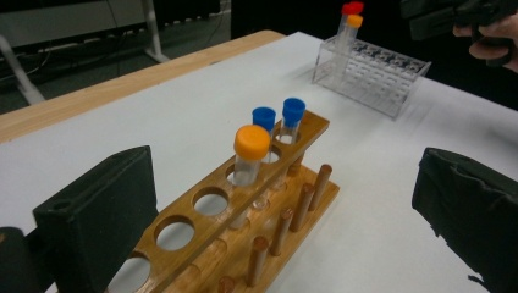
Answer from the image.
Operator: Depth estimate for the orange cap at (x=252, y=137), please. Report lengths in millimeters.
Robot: Looks like 157mm.
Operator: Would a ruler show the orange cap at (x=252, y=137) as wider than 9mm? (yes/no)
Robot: Yes
